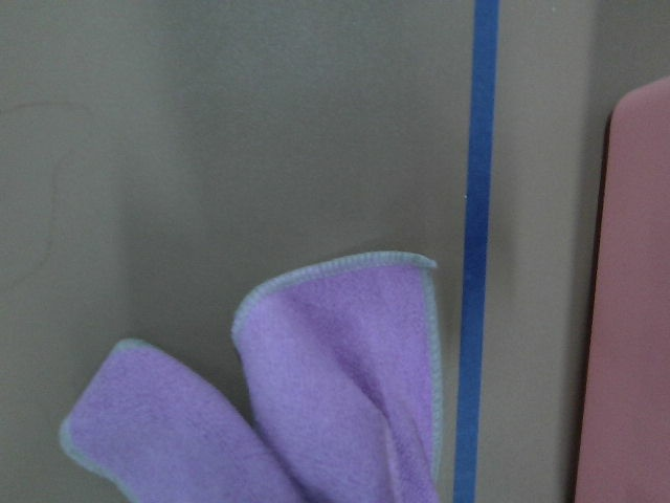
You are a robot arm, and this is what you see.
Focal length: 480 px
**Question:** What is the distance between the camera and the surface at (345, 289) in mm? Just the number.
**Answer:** 195

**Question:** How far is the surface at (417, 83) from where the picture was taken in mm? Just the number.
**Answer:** 192

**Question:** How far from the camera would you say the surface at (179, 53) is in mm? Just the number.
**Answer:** 184

